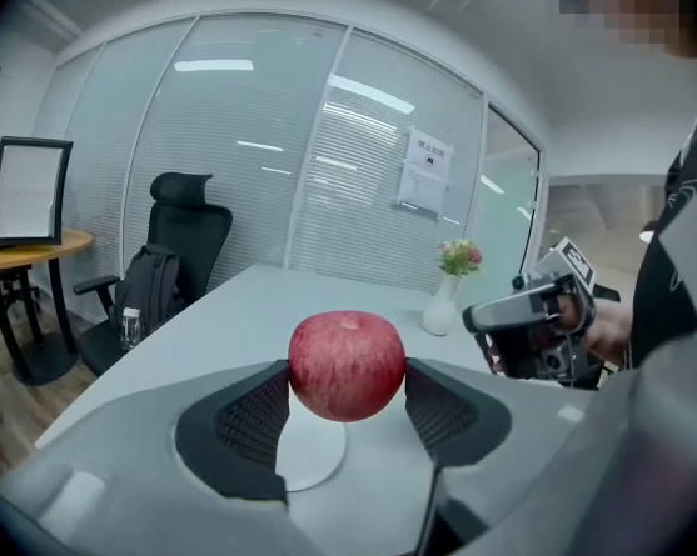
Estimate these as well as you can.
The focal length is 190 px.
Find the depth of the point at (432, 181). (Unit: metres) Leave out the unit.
1.052
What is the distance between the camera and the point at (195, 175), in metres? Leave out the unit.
0.692
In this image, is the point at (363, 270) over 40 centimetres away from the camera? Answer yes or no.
yes
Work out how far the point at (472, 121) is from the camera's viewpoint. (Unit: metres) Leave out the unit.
0.991
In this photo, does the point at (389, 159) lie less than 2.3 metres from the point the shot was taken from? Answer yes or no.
yes
